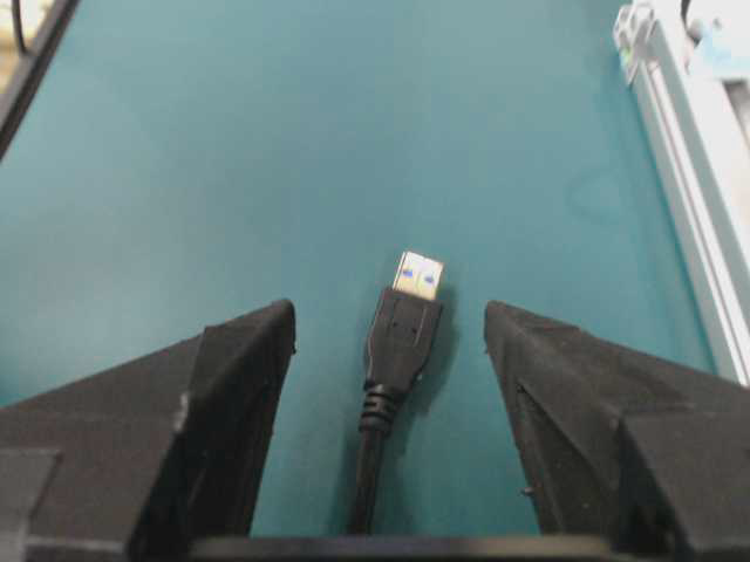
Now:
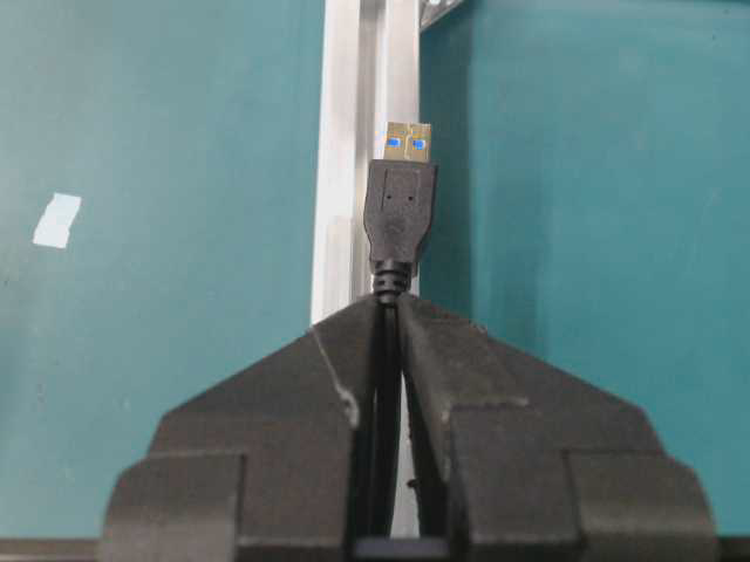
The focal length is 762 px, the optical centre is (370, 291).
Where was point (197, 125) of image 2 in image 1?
[539, 239]
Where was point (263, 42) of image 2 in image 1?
[586, 154]
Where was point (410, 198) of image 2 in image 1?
moved
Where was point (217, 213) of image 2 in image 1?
[588, 331]
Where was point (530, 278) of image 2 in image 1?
out of view
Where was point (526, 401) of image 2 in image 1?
on the gripper
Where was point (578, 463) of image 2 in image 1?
on the gripper
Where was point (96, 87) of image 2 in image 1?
[420, 206]
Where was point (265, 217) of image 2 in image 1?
[645, 332]
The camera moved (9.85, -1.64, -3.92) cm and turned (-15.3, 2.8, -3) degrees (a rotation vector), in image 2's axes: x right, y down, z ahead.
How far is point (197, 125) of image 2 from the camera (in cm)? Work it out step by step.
Match in image 1: (539, 239)
Lens distortion: small
With the camera's turn undone = (539, 239) rotated by (15.3, -2.8, 3) degrees = (516, 36)
Parallax in x = 516 − 197 = 319 px
Pixels from centre = 516 − 370 = 146 px
Depth = (focal length × move right − pixels from centre × move ahead) ÷ parallax = (762 × 9.85 − 146 × (-3.92)) ÷ 319 = (7505.7 − (-572.32)) ÷ 319 = 8078.02 ÷ 319 = 25.3 cm
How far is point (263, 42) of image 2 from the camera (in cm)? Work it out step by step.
Match in image 1: (586, 154)
Lens distortion: small
With the camera's turn undone = (586, 154) rotated by (15.3, -2.8, 3) degrees = (576, -57)
Parallax in x = 576 − 263 = 313 px
Pixels from centre = 576 − 370 = 206 px
Depth = (focal length × move right − pixels from centre × move ahead) ÷ parallax = (762 × 9.85 − 206 × (-3.92)) ÷ 313 = (7505.7 − (-807.52)) ÷ 313 = 8313.22 ÷ 313 = 26.6 cm
